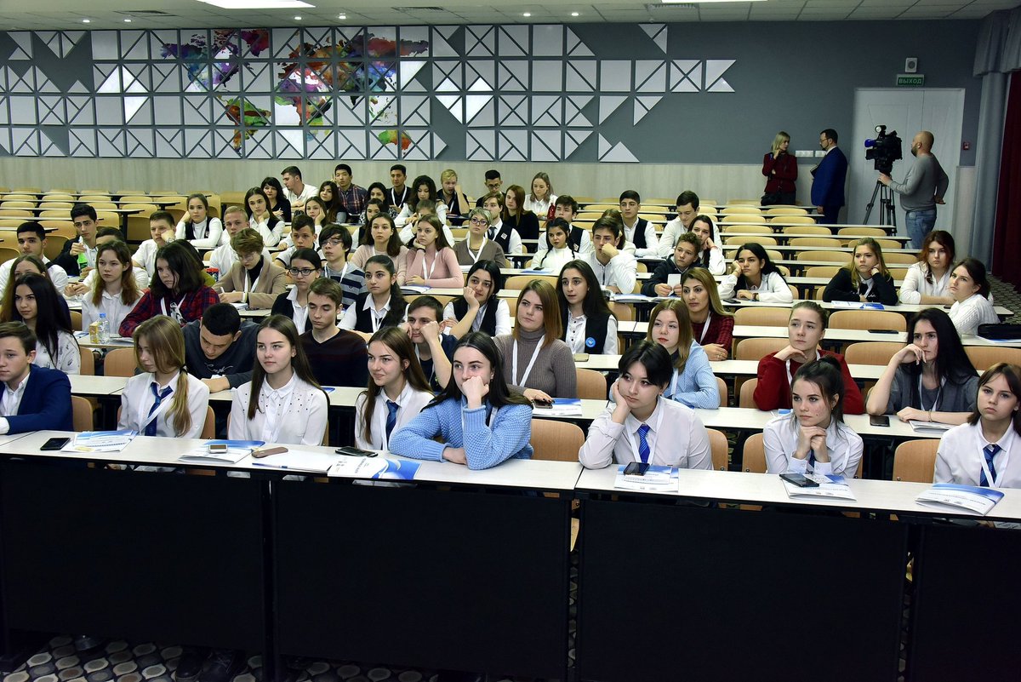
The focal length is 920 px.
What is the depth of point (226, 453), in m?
3.316
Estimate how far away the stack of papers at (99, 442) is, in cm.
348.6
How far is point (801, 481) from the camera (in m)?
3.041
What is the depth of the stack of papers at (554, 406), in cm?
422.7
